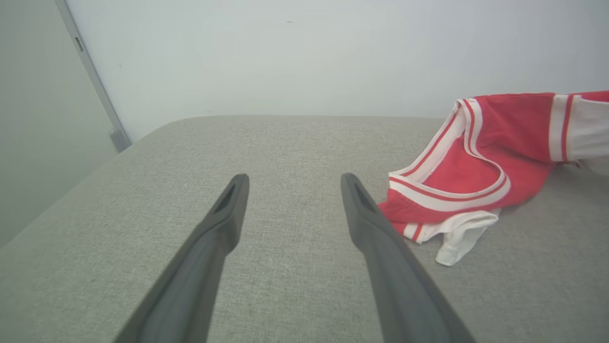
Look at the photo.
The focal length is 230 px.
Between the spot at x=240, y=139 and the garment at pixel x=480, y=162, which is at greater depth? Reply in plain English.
Of the two, the spot at x=240, y=139 and the garment at pixel x=480, y=162, the farther is the spot at x=240, y=139.
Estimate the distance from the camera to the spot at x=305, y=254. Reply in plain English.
Looking through the camera, the spot at x=305, y=254 is about 209 mm away.
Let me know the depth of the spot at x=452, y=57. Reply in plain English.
The spot at x=452, y=57 is at a depth of 552 mm.
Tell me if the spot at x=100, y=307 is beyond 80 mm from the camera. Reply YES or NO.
YES
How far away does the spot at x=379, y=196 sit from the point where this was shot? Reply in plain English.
The camera depth at the spot at x=379, y=196 is 258 mm.
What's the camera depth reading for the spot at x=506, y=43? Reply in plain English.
Relative to the camera, the spot at x=506, y=43 sits at a depth of 519 mm.
